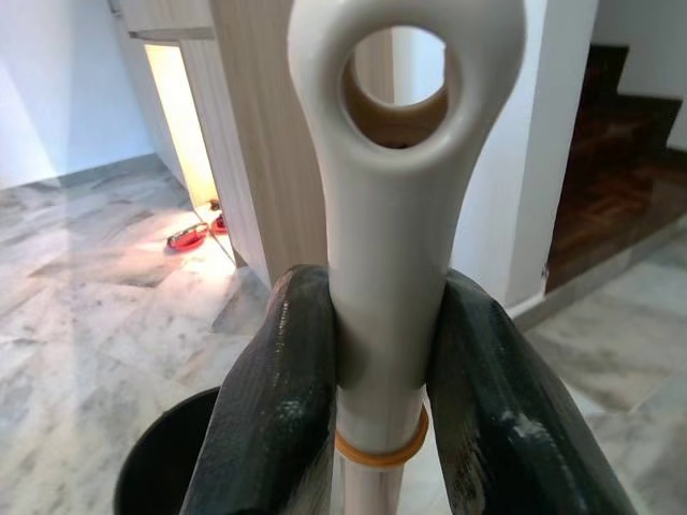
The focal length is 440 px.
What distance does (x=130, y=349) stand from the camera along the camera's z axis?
4.043 ft

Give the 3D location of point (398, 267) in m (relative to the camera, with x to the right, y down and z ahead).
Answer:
(0.008, 0.002, 0.068)

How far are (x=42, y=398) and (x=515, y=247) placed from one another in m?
1.222

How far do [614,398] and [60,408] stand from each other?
129.6 cm

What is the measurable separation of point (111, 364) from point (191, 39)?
877 mm

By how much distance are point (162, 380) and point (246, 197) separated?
51.6cm

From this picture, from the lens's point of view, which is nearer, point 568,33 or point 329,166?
point 329,166

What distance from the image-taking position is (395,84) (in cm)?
112.7

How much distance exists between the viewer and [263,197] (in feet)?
3.526

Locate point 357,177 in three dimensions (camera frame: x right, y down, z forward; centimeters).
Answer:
(0.1, -1.1, 6.0)

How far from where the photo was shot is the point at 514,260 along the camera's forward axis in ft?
3.269

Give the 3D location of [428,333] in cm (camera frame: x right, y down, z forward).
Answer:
(1.4, 1.4, 8.0)

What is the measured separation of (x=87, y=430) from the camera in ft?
3.294

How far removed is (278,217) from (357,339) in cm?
106.5

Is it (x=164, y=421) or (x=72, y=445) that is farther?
(x=72, y=445)

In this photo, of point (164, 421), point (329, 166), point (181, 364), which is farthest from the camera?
point (181, 364)

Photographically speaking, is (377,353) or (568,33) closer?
(377,353)

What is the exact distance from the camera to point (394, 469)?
0.364 feet

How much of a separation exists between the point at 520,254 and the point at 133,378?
39.98 inches

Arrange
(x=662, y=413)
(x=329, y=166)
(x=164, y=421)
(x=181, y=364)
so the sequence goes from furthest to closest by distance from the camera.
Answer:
(x=181, y=364) → (x=662, y=413) → (x=164, y=421) → (x=329, y=166)

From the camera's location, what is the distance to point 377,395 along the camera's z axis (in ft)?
0.288

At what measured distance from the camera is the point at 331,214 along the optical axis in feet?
0.222

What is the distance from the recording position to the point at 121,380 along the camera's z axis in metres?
1.131
